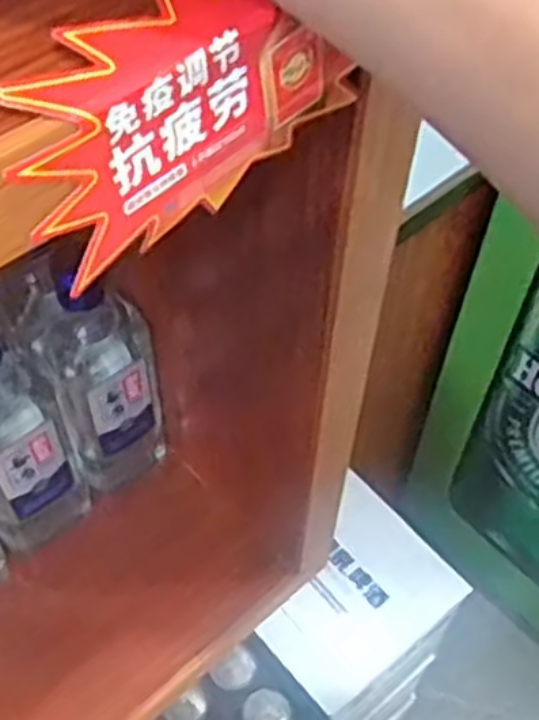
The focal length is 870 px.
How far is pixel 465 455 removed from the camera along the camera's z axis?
152.1 centimetres

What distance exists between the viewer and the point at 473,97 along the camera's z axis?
25.3cm

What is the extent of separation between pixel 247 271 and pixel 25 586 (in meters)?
0.31

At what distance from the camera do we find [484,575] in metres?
1.66

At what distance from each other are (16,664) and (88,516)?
0.12m

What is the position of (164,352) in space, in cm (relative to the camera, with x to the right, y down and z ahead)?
(-7.4, -0.5, 63.1)

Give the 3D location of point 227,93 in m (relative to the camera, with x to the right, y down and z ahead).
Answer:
(-0.012, -0.077, 0.260)

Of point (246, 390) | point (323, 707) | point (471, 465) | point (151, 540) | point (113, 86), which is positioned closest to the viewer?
point (113, 86)

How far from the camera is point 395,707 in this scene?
140.3cm

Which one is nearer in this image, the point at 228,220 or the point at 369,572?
the point at 228,220

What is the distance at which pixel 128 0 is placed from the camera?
0.25 m

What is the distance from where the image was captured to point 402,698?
140.0cm

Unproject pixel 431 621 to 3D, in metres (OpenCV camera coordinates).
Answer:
(0.198, 0.320, 1.044)

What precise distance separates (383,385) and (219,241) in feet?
3.37

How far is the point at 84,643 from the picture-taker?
2.145 feet

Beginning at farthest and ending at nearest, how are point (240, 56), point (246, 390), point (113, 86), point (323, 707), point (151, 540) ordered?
point (323, 707), point (151, 540), point (246, 390), point (240, 56), point (113, 86)

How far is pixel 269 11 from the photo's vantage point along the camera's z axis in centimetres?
25.5

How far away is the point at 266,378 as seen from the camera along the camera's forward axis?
0.60 meters

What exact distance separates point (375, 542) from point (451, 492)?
1.885 ft

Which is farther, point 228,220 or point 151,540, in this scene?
point 151,540

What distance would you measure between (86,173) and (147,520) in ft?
1.64

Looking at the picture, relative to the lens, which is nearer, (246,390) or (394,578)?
(246,390)

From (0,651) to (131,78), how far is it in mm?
523
